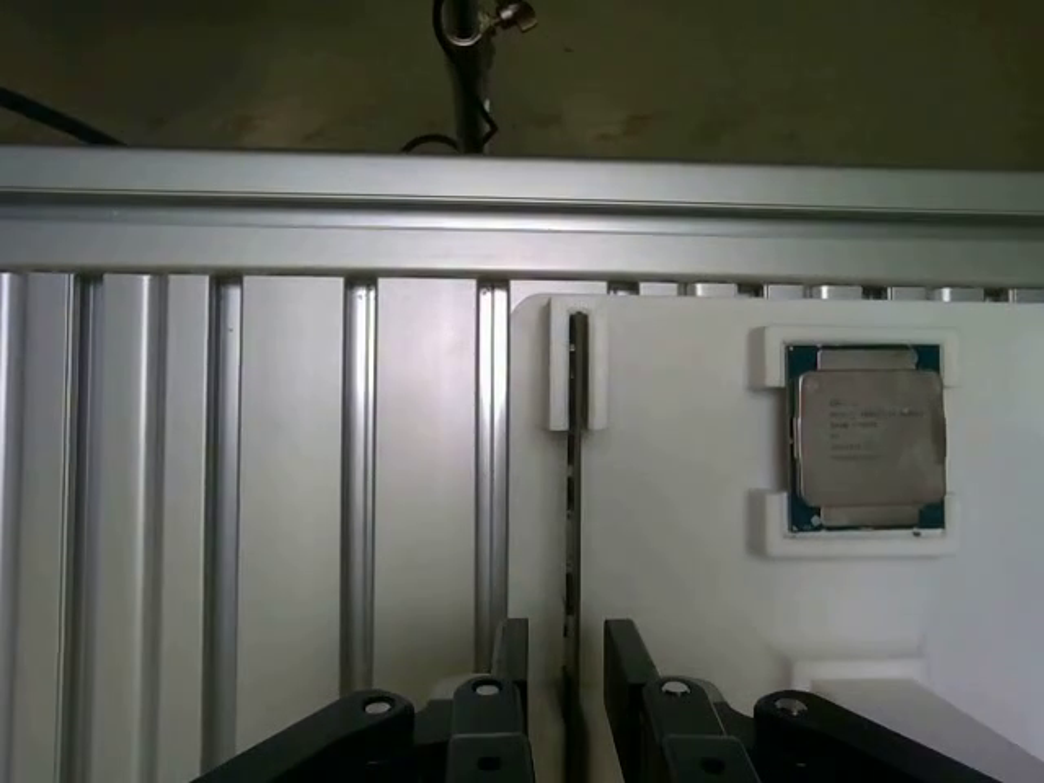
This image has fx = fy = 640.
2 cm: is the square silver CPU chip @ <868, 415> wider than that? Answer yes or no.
Yes
